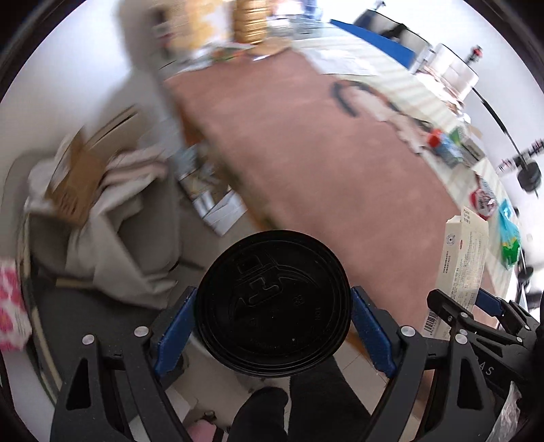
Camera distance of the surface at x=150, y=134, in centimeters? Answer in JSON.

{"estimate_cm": 61.3}

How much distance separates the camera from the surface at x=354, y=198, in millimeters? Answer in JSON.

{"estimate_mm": 288}

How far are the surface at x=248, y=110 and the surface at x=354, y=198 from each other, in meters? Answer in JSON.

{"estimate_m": 0.233}

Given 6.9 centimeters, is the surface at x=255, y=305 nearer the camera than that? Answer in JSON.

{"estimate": false}

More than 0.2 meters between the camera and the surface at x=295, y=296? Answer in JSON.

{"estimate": false}

